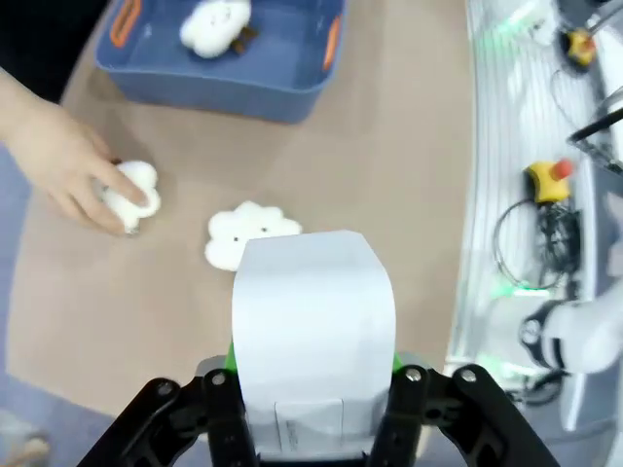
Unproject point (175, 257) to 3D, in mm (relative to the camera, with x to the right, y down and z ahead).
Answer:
(-159, 22, 393)

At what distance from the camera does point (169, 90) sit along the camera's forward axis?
1.191 feet

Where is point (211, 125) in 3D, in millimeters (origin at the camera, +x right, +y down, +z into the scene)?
(-124, -141, 415)

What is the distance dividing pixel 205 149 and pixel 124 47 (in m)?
0.183

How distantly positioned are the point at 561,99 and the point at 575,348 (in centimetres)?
68.8

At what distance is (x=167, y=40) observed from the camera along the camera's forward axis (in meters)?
0.411

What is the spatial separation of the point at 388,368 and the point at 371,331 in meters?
0.015

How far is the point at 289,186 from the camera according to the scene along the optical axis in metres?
0.424

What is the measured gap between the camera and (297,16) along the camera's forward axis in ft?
1.457

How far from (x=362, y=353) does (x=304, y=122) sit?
1.262ft

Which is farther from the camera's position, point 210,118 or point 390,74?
point 390,74

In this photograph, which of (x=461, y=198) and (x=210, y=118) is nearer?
(x=210, y=118)

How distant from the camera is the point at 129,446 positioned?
0.075 meters

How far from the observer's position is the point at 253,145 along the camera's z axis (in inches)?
16.60

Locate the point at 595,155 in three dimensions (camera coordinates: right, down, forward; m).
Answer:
(0.731, -0.215, 0.679)

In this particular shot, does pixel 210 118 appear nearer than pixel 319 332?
No

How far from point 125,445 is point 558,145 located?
95.3 centimetres

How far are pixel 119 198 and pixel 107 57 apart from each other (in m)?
0.173

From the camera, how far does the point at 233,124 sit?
0.420 metres

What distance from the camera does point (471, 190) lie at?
63.9cm

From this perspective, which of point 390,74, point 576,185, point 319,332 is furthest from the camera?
point 576,185

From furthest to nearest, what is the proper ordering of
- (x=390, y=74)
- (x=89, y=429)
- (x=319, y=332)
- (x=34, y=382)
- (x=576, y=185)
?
(x=89, y=429), (x=576, y=185), (x=390, y=74), (x=34, y=382), (x=319, y=332)

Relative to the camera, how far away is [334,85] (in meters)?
0.448
